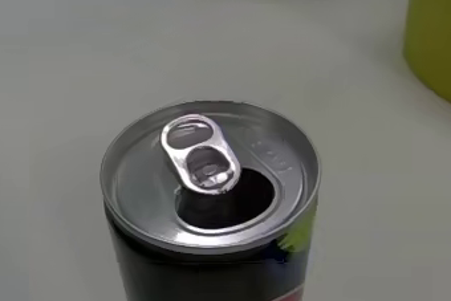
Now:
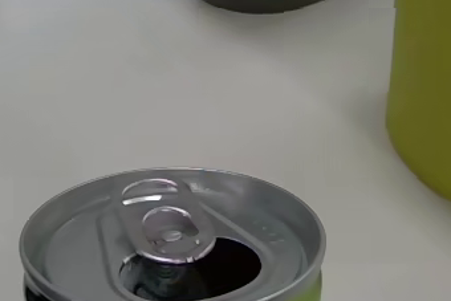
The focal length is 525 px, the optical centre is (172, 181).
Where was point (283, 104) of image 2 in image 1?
[292, 38]
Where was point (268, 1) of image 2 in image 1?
out of view
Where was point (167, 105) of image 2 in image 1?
[171, 38]
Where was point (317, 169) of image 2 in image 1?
[333, 89]
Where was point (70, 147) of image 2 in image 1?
[68, 69]
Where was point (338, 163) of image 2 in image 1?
[354, 84]
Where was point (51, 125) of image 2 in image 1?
[47, 51]
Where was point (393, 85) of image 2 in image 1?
[412, 1]
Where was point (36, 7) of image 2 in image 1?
out of view
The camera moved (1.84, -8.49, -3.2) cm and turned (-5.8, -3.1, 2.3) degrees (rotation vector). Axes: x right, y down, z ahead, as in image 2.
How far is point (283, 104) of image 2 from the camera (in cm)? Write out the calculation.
In image 1: (292, 38)
Lens distortion: small
With the camera's turn undone = (292, 38) rotated by (5.8, 3.1, -2.3) degrees = (320, -29)
Shift in y = -29 - 104 = -133 px
Pixels from centre = -29 - 181 = -210 px
Depth = (focal length * move down - pixels from centre * move ahead) / shift = (525 * (-8.49) - (-210) * (-3.2)) / (-133) = (-4457.25 - 672) / (-133) = -5129.25 / (-133) = 38.6 cm
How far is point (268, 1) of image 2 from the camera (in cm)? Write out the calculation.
In image 1: out of view, so can't triangulate
Depth by eye ≈ 45.1 cm
